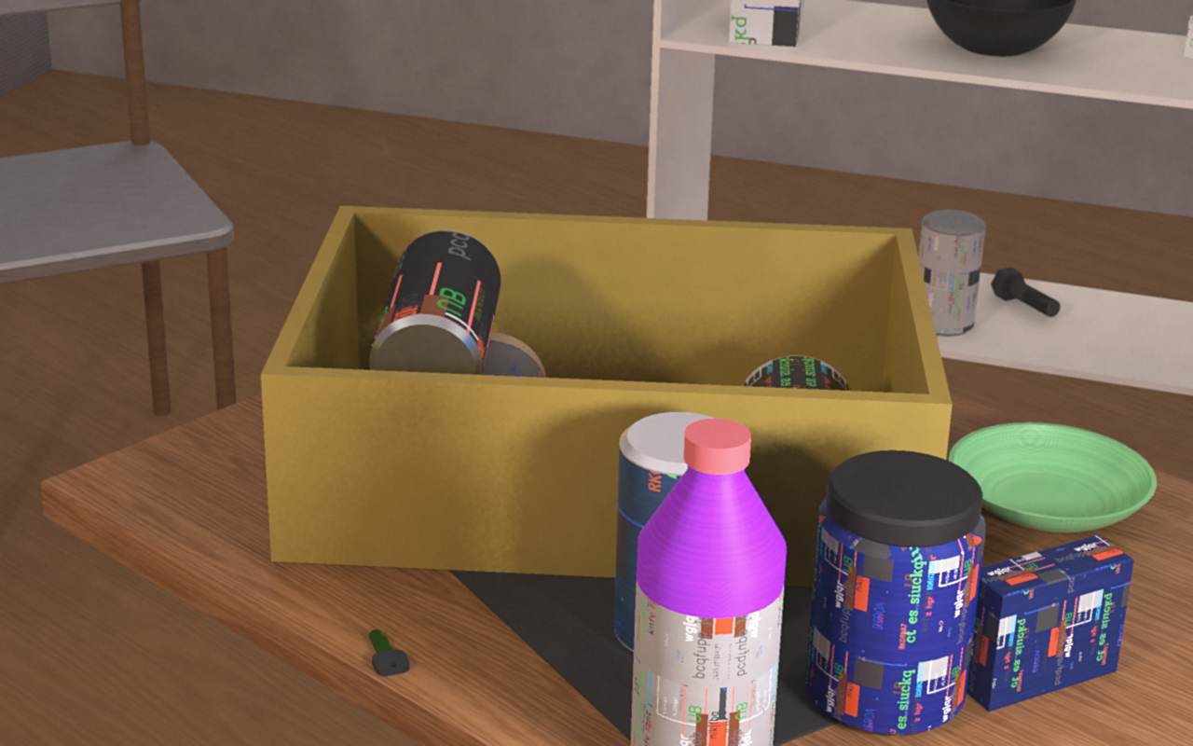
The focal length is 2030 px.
**Question:** Let me know the depth of the key at x=387, y=656. Give it in millimeters. Return JSON.
**Answer:** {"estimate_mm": 1085}

**Question:** Is the jar at x=895, y=592 at a shallower depth than the point at x=1037, y=419? Return JSON.
**Answer:** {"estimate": true}

**Question:** depth from camera for the bottle at x=708, y=602
Give it in millimeters. Return JSON.
**Answer:** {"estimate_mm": 917}

